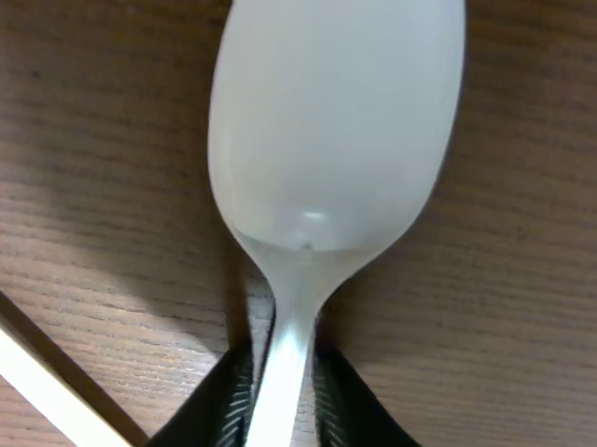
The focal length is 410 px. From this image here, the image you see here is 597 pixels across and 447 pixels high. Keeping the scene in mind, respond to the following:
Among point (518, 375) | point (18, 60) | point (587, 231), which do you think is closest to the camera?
point (18, 60)

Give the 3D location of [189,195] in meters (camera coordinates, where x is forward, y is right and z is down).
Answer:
(0.071, -0.019, -0.005)

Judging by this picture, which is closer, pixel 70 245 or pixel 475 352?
pixel 70 245

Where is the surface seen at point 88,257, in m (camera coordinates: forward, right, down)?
(0.077, -0.041, 0.007)

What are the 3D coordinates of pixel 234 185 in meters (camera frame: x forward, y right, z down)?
(0.065, -0.010, -0.006)

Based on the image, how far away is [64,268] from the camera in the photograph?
0.08 metres

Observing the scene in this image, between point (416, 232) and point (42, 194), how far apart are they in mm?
69

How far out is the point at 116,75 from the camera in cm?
6.0

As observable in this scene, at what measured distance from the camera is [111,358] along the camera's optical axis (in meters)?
0.09

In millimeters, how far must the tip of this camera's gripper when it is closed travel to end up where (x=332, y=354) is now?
17

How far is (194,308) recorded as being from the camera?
0.280 feet

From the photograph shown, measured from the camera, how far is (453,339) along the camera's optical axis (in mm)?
94

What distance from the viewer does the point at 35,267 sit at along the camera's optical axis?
78 millimetres

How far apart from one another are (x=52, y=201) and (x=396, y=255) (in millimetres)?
65

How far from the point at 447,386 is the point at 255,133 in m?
0.08

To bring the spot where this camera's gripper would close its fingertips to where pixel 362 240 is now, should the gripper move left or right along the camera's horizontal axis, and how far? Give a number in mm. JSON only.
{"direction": "right", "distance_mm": 17}

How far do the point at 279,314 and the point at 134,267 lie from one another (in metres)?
0.03

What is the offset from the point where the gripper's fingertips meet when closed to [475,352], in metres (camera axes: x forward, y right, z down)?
(0.001, 0.047, -0.004)

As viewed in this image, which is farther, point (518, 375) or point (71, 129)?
point (518, 375)

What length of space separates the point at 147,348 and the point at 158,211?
0.122ft

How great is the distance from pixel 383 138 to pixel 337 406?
4.4cm

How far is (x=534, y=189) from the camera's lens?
74mm

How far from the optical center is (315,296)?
7.6 cm

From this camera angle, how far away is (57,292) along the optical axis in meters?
0.08

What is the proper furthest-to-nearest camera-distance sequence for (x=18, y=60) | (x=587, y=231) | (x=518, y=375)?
(x=518, y=375) > (x=587, y=231) > (x=18, y=60)

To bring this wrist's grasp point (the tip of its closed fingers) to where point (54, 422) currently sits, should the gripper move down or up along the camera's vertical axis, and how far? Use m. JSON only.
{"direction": "down", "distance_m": 0.019}

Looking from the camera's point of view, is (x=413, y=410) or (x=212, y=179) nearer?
(x=212, y=179)
